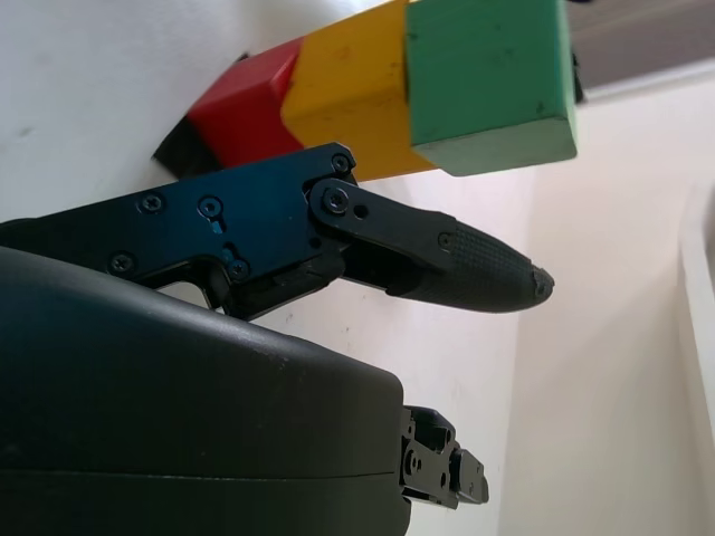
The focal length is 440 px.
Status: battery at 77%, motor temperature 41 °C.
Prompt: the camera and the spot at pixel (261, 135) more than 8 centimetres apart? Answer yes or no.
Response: yes

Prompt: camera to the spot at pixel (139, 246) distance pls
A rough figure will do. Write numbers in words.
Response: seven centimetres

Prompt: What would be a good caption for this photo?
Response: A black robot hand reaches out beside a row of colourful blocks over a pale surface.

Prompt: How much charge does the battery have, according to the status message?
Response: The battery is at 77%.

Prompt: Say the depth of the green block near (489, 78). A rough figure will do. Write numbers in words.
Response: thirteen centimetres

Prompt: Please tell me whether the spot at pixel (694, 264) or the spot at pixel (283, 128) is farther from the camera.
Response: the spot at pixel (694, 264)

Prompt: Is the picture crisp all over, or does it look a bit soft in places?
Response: A bit soft in places

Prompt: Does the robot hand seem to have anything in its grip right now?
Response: No, it looks empty

